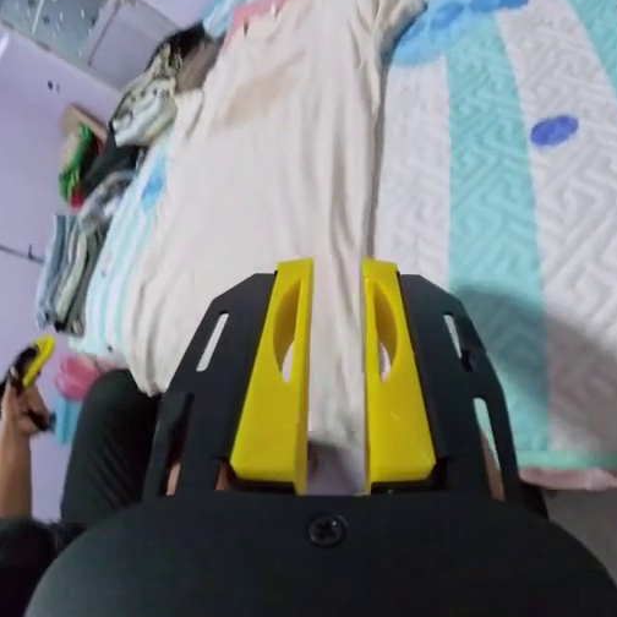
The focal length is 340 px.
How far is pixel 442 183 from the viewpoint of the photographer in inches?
10.35

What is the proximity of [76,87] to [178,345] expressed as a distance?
7.784 feet

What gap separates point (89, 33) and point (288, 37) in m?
1.813

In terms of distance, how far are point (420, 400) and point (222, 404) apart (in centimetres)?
4.4

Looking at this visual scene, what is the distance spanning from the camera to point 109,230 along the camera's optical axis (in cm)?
96.1

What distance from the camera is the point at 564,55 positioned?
208mm

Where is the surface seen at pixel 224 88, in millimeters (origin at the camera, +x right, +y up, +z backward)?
(-190, 466, -638)

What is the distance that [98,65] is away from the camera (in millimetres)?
1577

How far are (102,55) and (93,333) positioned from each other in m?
1.826

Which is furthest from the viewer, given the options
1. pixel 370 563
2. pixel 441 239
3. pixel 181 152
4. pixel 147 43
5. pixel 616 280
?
pixel 147 43

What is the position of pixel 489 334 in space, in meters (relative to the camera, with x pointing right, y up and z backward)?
(0.124, -0.020, -0.218)

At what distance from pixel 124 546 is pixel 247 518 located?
2.2cm

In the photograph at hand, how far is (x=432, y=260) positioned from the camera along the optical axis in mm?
256

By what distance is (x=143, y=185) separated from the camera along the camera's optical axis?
0.866m

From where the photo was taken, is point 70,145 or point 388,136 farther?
point 70,145

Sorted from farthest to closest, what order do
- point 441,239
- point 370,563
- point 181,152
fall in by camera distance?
point 181,152 > point 441,239 > point 370,563

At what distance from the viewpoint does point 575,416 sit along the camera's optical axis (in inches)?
7.07

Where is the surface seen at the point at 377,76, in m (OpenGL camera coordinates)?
(0.078, 0.269, -0.339)

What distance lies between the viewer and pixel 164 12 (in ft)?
4.069

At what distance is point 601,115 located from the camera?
184 mm

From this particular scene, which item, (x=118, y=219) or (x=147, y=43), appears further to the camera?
(x=147, y=43)

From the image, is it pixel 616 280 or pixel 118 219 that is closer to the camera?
pixel 616 280

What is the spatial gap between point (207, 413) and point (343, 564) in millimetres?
42
